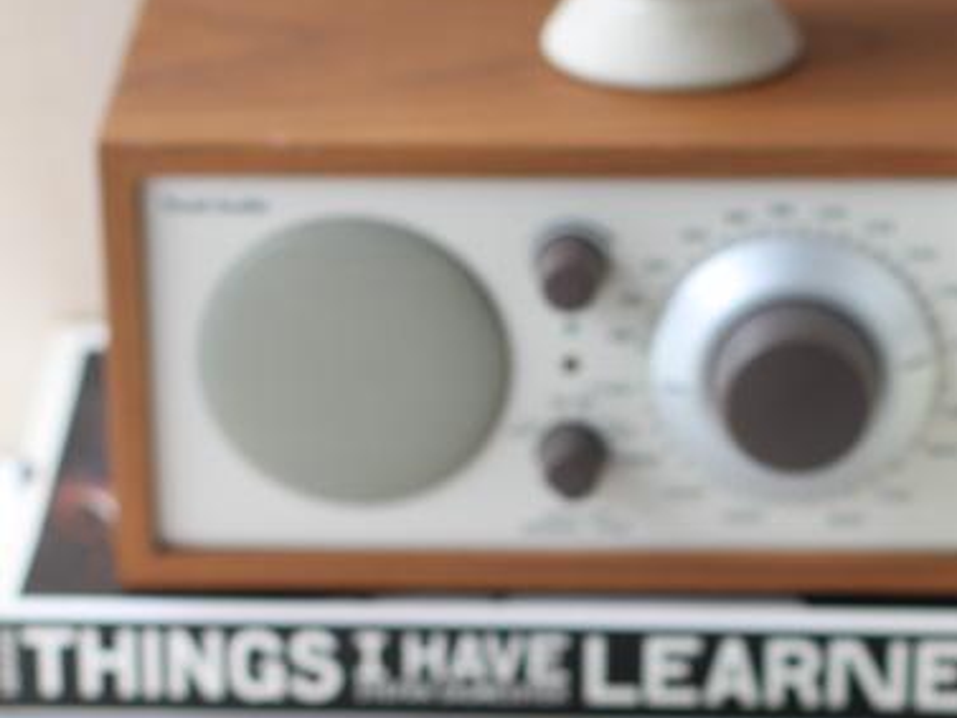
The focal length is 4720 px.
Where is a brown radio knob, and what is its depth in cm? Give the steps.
Pixel: (795, 384)
Endpoints: (790, 300), (805, 468)
Apparent size = √((805 - 790)² + (468 - 300)²) = 169 px
Actual size ≈ 3.7 cm
Distance from the camera = focal length × actual size / apparent size = 4720 × 3.7 / 169 = 103.3 cm
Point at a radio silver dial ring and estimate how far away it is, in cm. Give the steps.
Pixel: (780, 290)
Endpoints: (651, 351), (937, 359)
Apparent size = √((937 - 651)² + (359 - 351)²) = 286 px
Actual size ≈ 6.4 cm
Distance from the camera = focal length × actual size / apparent size = 4720 × 6.4 / 286 = 105.6 cm
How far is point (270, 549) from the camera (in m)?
1.08
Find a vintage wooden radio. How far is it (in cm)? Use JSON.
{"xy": [574, 290], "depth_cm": 104.3}
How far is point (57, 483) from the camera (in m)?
1.12
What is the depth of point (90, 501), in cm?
111.6
